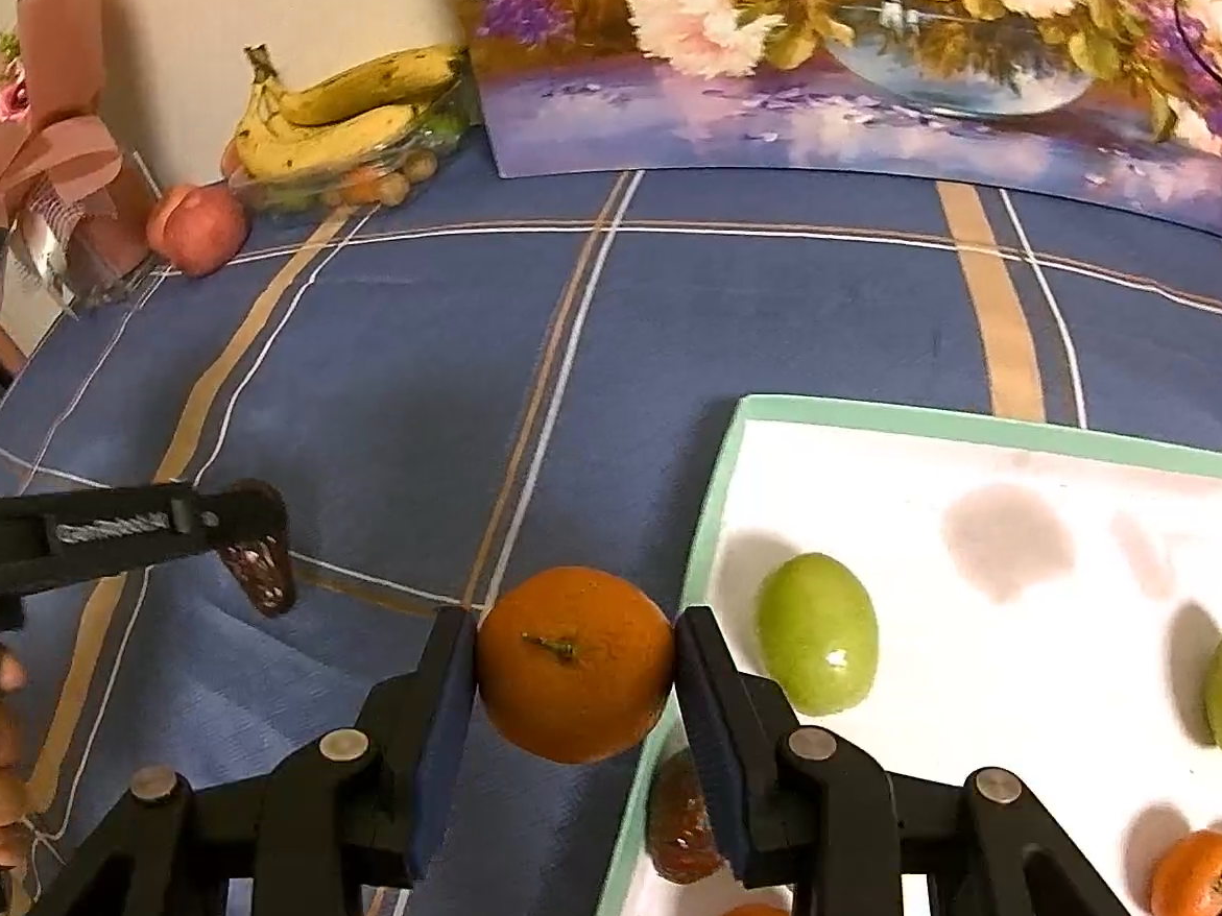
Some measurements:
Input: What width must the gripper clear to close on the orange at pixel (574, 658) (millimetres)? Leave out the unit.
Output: 36
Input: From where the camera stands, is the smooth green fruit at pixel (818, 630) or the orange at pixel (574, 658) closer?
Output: orange
